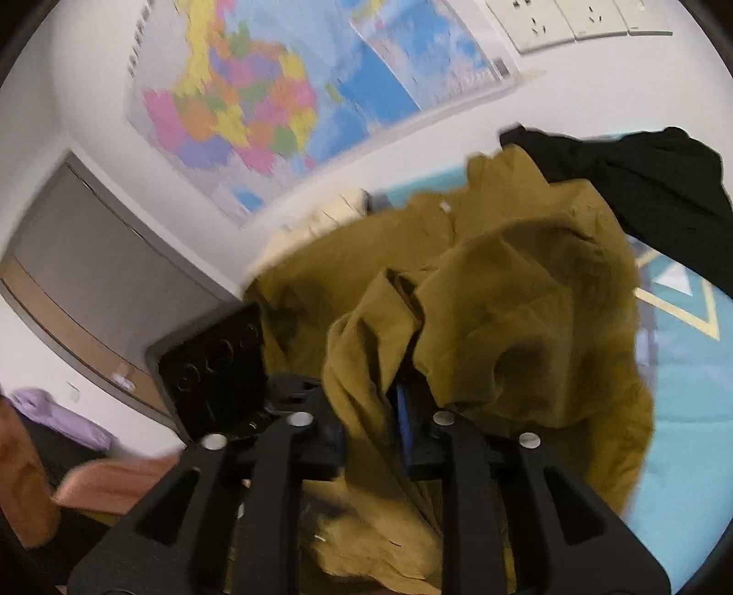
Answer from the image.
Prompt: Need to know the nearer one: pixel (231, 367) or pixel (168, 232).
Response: pixel (231, 367)

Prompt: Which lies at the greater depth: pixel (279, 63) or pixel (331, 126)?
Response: pixel (331, 126)

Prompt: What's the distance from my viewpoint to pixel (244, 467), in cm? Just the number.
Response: 6.4

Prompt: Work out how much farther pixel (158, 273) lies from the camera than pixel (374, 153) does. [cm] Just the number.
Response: 81.4

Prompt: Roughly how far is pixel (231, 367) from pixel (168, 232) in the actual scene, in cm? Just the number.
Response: 165.6

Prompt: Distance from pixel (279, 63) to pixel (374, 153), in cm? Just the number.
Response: 26.1

